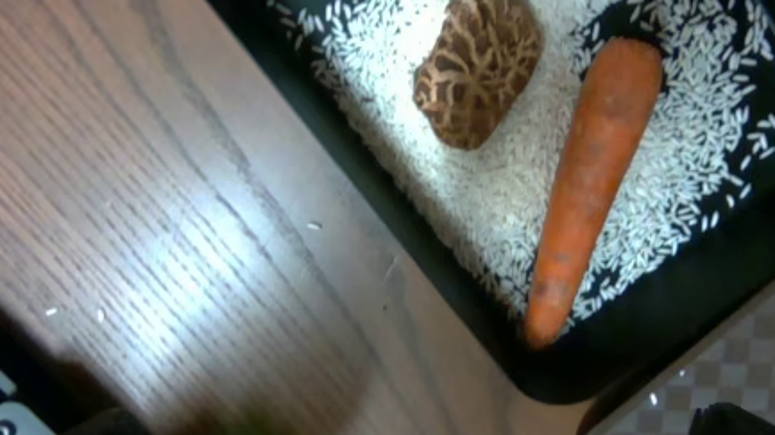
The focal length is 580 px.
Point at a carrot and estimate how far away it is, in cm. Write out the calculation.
Position in the image: (623, 77)
Edge pixels: (524, 332), (640, 42)
Size in the image = √((640 - 524)² + (332 - 42)²) = 312 px
Actual size ≈ 13.0 cm
Distance from the camera = focal length · actual size / size in the image = 580 · 13.0 / 312 = 24.2 cm
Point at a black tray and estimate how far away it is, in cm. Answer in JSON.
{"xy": [620, 346], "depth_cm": 26.1}
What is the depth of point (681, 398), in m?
0.282
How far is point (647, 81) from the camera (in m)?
0.221
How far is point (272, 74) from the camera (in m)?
0.236
